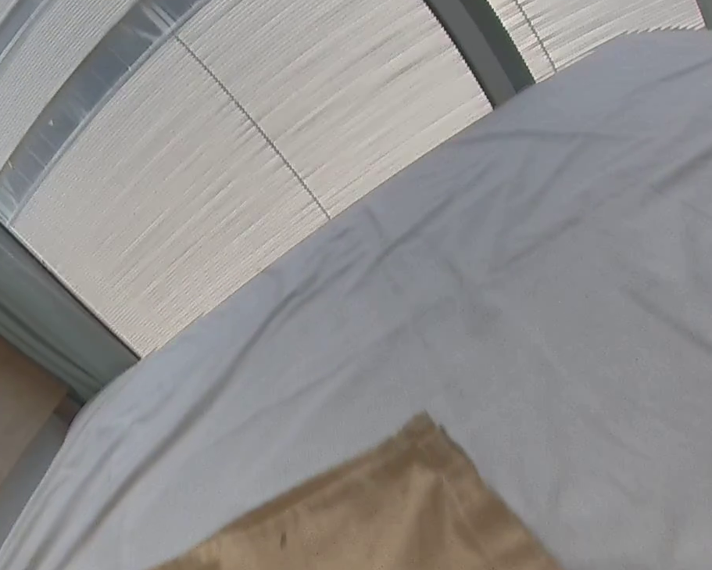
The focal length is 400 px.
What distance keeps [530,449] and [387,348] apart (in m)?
0.197

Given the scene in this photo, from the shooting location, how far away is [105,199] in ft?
3.376

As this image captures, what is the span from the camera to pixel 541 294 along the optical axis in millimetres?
340

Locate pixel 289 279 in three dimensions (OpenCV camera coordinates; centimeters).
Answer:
(-13.0, -1.3, 80.6)

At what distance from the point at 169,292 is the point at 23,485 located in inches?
28.21

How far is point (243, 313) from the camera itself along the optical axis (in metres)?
0.815

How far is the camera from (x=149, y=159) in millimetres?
1022

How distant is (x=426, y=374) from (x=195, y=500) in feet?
0.885

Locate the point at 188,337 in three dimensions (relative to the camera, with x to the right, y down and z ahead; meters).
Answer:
(-0.416, 0.119, 0.951)

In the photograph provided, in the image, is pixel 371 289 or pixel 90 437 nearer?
pixel 371 289

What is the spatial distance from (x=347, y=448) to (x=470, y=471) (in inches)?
4.46

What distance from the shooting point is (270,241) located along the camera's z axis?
1144 millimetres

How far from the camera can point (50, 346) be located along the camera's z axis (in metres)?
1.021

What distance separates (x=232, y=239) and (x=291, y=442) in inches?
34.17

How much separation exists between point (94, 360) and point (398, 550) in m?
1.216

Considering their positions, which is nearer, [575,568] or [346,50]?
[575,568]

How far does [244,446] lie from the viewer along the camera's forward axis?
1.296ft

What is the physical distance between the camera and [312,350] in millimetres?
490

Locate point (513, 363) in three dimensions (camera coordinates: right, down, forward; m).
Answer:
(0.116, 0.052, 0.292)

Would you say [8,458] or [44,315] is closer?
[8,458]

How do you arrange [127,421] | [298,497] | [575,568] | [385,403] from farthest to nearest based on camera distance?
[127,421] > [385,403] > [298,497] > [575,568]

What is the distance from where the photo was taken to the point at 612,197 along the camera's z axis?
1.307 feet

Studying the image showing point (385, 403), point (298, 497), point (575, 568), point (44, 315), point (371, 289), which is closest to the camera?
point (575, 568)
